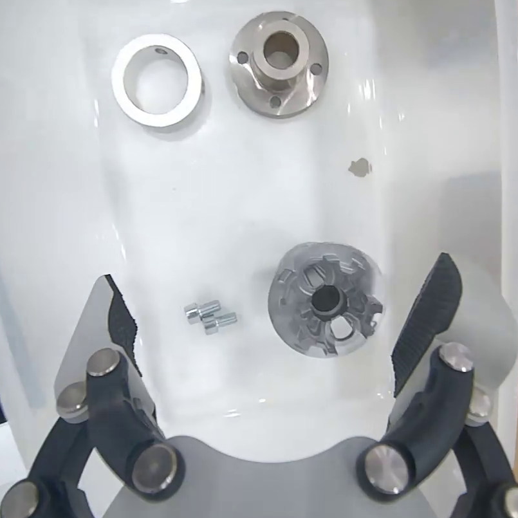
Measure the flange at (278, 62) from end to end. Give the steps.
Actual size ≈ 6.1 cm
Endpoints: (260, 15), (299, 112)
Size in the image = √((299 - 260)² + (112 - 15)²) = 105 px
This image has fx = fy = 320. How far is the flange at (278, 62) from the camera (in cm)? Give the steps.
Depth = focal length × actual size / size in the image = 320 × 6.1 / 105 = 18.6 cm
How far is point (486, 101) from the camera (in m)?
0.113
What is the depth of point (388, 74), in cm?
18.2
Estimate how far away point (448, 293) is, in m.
0.087
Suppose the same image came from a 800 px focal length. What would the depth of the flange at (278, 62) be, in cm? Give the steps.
Depth = focal length × actual size / size in the image = 800 × 6.1 / 105 = 46.5 cm
